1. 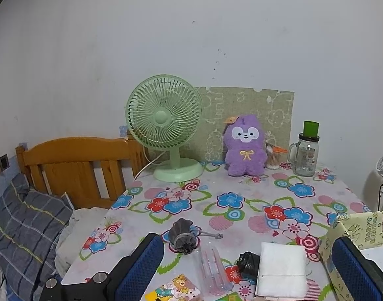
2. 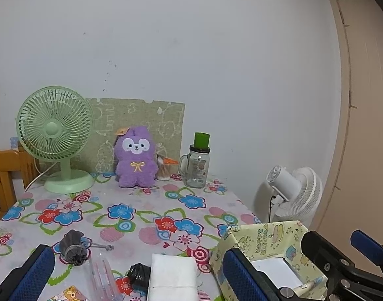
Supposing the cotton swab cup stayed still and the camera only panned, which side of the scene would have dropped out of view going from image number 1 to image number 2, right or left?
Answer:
left
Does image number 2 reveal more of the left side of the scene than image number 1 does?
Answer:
no
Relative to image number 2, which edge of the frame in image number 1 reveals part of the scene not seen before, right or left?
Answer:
left
